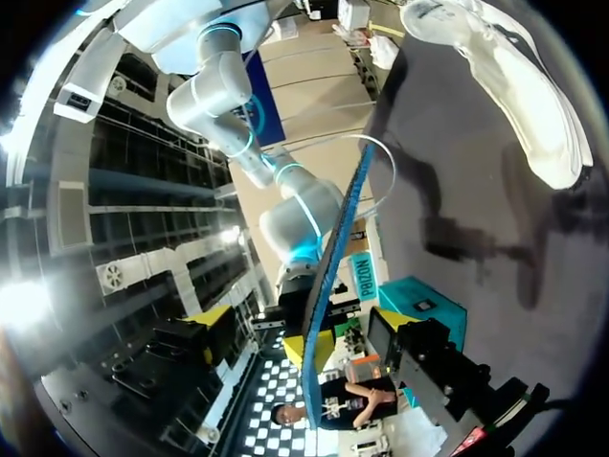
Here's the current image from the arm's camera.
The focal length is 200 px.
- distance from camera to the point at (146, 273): 3.80m.
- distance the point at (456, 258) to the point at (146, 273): 5.56m.
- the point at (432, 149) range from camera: 0.37m.
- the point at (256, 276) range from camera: 7.80m.
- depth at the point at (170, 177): 5.19m.
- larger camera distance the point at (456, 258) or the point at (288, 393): The point at (288, 393).
